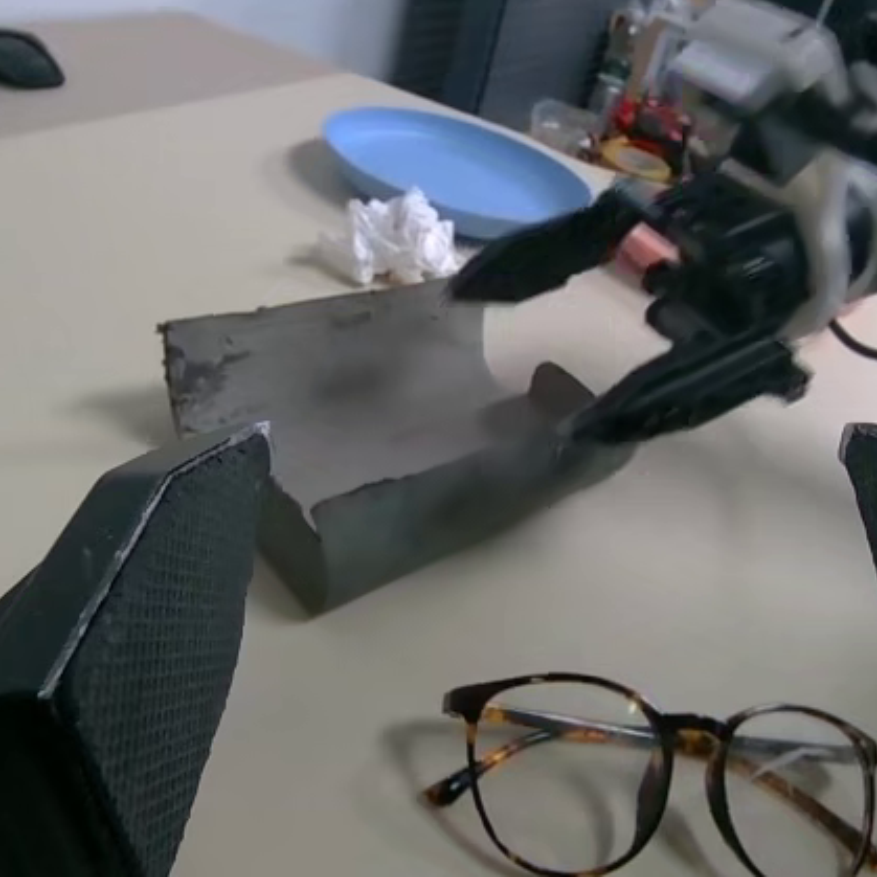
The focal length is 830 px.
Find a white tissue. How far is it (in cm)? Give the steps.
Pixel: (394, 239)
Opposite edges: (316, 253), (452, 228)
Apparent size = √((452 - 316)² + (253 - 228)²) = 138 px
Physical size ≈ 7.9 cm
Depth = focal length · physical size / apparent size = 830 · 7.9 / 138 = 47.5 cm
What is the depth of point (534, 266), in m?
0.31
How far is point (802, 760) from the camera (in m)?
0.24
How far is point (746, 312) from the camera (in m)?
0.28
